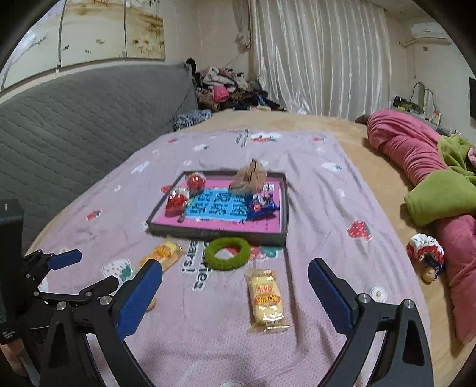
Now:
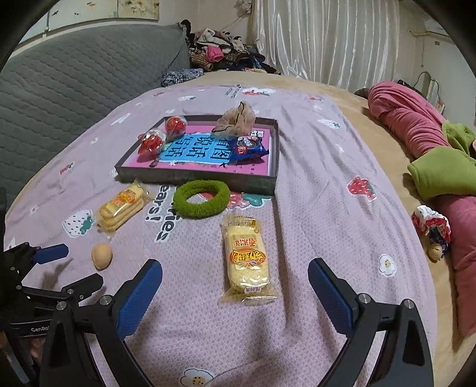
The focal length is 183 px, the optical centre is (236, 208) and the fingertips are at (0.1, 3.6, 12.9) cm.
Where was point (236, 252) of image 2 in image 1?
[259, 296]
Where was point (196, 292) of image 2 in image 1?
[230, 326]
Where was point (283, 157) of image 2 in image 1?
[292, 209]
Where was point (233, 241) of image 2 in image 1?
[256, 289]
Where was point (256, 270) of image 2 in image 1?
[274, 309]
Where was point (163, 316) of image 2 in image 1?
[205, 344]
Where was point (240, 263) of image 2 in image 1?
[262, 304]
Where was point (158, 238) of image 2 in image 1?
[195, 287]
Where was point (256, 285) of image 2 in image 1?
[274, 319]
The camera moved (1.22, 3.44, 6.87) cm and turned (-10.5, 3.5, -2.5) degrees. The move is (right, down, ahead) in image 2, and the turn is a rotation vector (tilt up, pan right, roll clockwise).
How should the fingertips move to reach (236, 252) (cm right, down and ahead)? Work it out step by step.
Match in image 1: (259, 296)
Lens distortion: small
With the camera's turn undone = (259, 296) rotated by (10.5, -3.5, 2.5) degrees = (244, 258)
Parallax in x = 244 - 236 = 8 px, too small to triangulate
Estimated depth ~ 18.0 cm
Right of the camera = (x - centre x) * depth / focal length = (236 - 236) * 18.0 / 183 = 0.0 cm
Down from the camera = (y - centre y) * depth / focal length = (252 - 208) * 18.0 / 183 = 4.3 cm
From the fingertips = (right, down, depth) - fingertips = (0.0, 4.3, 18.0) - (0.1, 3.6, 12.9) = (-0.1, 0.7, 5.1) cm
Between the fingers? no
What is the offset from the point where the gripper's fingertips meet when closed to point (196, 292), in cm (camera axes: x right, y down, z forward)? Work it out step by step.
Match in image 1: (230, 326)
Lens distortion: large, but it has little effect on this depth
With the camera's turn undone = (230, 326) rotated by (10.5, -3.5, 2.5) degrees = (216, 283)
Parallax in x = 216 - 196 = 20 px
Pixels from centre = 216 - 236 = -20 px
Depth = (focal length * move right - pixels from centre * move ahead) / parallax = (183 * 1.22 - (-20) * 6.87) / 20 = (223.26 - (-137.4)) / 20 = 360.66 / 20 = 18.0 cm
Right of the camera ~ -4.3 cm
Down from the camera ~ 9.1 cm
From the fingertips = (right, down, depth) - fingertips = (-4.3, 9.1, 18.0) - (0.1, 3.6, 12.9) = (-4.4, 5.5, 5.1) cm
Between the fingers? no
